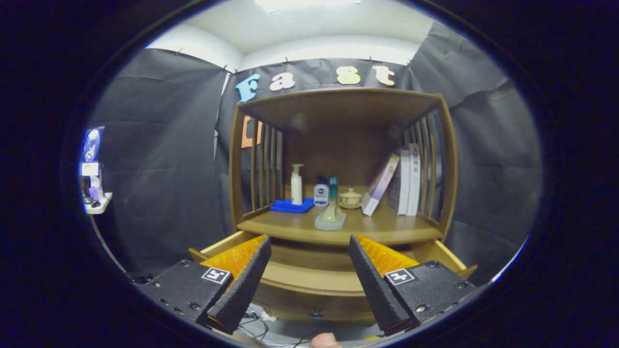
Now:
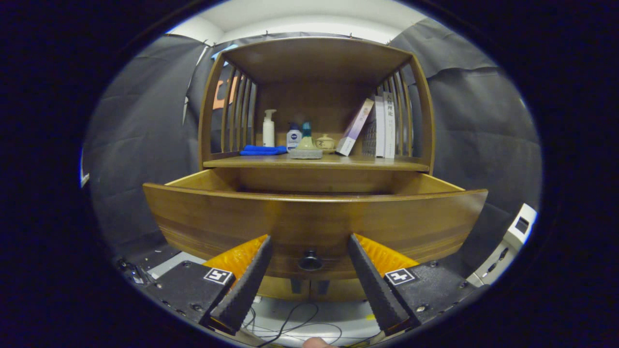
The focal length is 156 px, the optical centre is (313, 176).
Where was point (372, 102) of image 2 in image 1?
[398, 158]
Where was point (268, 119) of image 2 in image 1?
[295, 173]
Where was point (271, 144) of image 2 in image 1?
[298, 199]
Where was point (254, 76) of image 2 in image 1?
[278, 126]
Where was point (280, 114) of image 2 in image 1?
[307, 162]
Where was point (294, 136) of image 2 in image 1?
[321, 191]
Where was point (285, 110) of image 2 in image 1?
[312, 158]
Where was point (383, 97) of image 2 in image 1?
[409, 151]
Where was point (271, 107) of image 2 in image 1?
[298, 160]
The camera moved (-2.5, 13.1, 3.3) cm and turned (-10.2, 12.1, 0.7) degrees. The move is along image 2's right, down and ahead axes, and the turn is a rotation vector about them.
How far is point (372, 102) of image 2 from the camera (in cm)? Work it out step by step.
Same point in image 1: (398, 158)
Lens distortion: too large to triangulate
Depth: about 43.7 cm
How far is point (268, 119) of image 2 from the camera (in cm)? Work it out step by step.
Same point in image 1: (295, 173)
Lens distortion: too large to triangulate
Depth: about 54.0 cm
